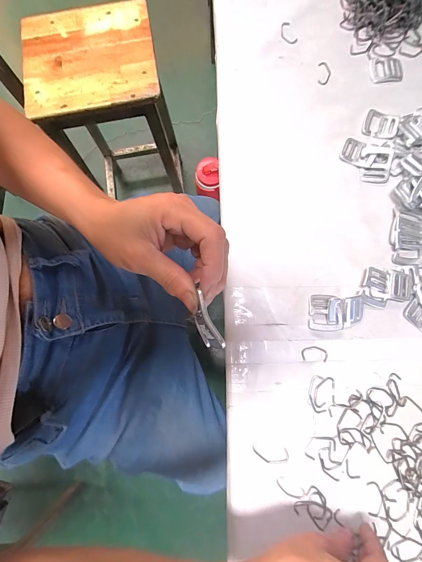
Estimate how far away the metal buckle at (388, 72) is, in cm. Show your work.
Opposite edges: (369, 70), (402, 70)
Real size ≈ 5.0 cm
Apparent size = 402 - 369 = 33 px
Focal length ≈ 270 px
Depth = focal length × real size / apparent size = 270 × 5.0 / 33 = 40.9 cm
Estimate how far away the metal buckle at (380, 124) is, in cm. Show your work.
Opposite edges: (363, 121), (397, 131)
Real size ≈ 4.9 cm
Apparent size = √((397 - 363)² + (131 - 121)²) = 35 px
Depth = focal length × real size / apparent size = 270 × 4.9 / 35 = 37.8 cm
